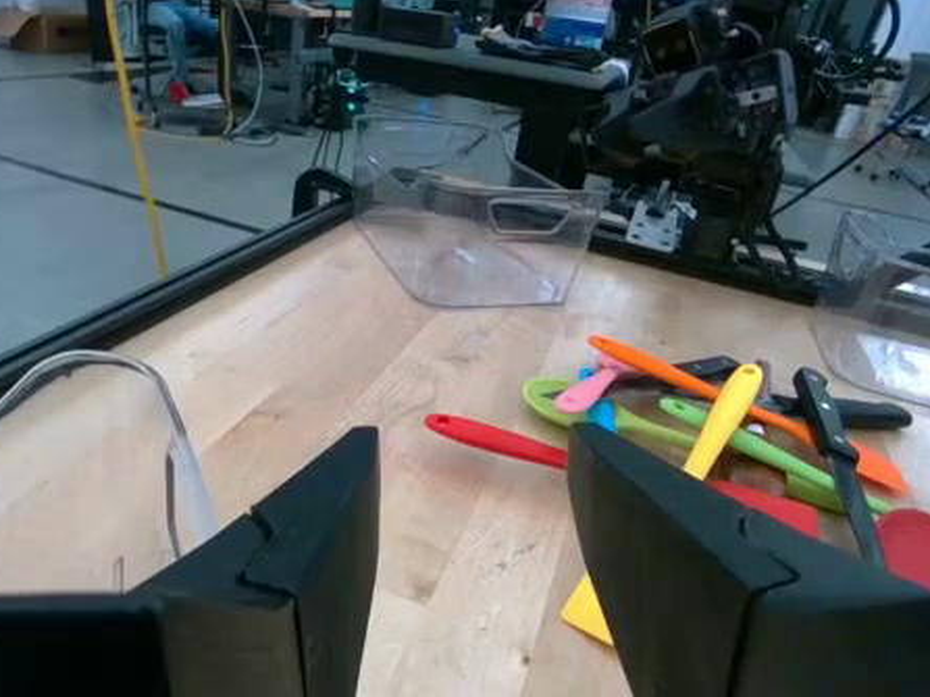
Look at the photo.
What advance is still needed to bring the fingertips level with the orange utensil @ <881, 469>?
[1] 0.412 meters
[2] 0.265 meters
[3] 0.171 meters
[2]
Is it a move to the right to line the TCP up with the orange utensil @ <881, 469>?
[1] No
[2] Yes
[2]
